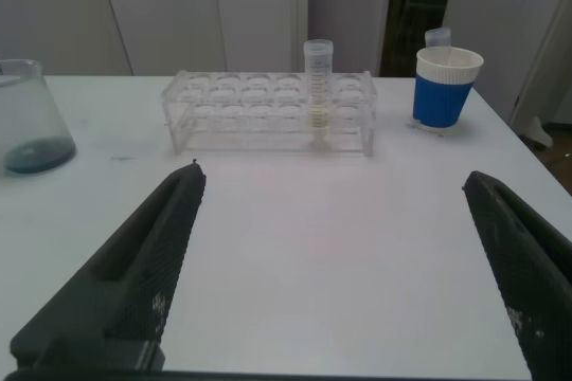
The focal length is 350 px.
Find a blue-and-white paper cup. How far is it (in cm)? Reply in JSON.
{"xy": [443, 104], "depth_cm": 42.7}
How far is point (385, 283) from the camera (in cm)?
27.6
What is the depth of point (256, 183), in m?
0.372
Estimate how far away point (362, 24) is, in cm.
115.2
